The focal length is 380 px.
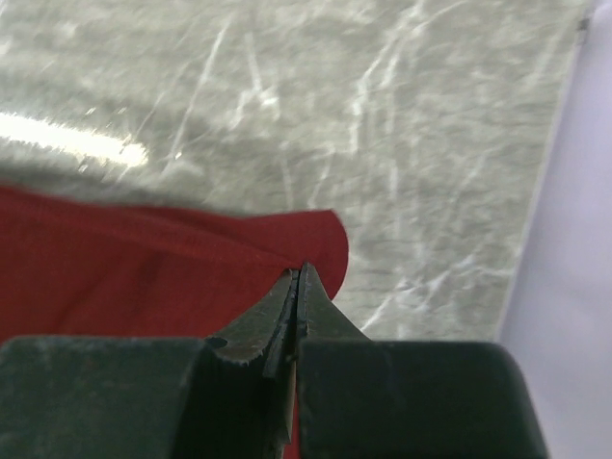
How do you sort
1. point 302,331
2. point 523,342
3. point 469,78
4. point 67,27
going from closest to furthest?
point 302,331 < point 67,27 < point 469,78 < point 523,342

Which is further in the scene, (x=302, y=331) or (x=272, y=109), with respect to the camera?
(x=272, y=109)

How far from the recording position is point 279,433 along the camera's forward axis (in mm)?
73

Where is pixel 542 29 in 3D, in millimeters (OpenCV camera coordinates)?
(167, -141, 260)

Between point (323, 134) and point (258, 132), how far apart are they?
4.2 centimetres

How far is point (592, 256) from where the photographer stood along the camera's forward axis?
24.8 centimetres

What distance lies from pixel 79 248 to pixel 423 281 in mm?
230

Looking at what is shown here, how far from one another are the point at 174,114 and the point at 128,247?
9.0cm

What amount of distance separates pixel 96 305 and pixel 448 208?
24.8 centimetres

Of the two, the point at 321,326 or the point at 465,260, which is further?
the point at 465,260

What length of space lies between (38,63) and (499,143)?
29.9 cm

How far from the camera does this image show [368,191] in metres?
0.26

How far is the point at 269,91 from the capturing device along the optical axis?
0.24 metres

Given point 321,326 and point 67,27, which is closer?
point 321,326

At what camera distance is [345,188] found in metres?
0.26

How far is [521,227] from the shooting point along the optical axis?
0.28m

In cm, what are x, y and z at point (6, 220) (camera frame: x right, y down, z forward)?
(-17.9, -0.5, 22.7)

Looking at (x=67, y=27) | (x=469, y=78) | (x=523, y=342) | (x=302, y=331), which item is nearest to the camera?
(x=302, y=331)

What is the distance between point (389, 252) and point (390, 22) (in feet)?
0.50

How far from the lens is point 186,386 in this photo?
0.03 meters

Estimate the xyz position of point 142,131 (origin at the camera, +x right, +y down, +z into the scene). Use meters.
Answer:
(-0.100, -0.060, 0.233)

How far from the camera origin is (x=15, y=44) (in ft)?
0.71

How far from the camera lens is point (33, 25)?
21.7 centimetres
